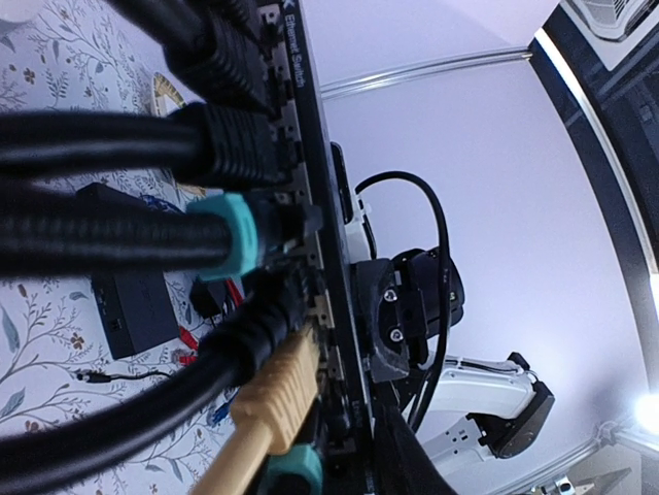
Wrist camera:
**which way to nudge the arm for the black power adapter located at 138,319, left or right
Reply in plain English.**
That's left.

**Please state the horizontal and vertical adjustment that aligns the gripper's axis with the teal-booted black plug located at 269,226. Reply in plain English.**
About 0.9 centimeters to the left and 6.6 centimeters up.

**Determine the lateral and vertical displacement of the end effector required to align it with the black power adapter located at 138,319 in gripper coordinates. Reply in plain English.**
To line the gripper up with the black power adapter located at 138,319 in its own frame, it should move 17.1 centimeters to the left and 9.6 centimeters down.

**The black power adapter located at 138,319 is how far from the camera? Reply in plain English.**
About 28.2 centimeters.

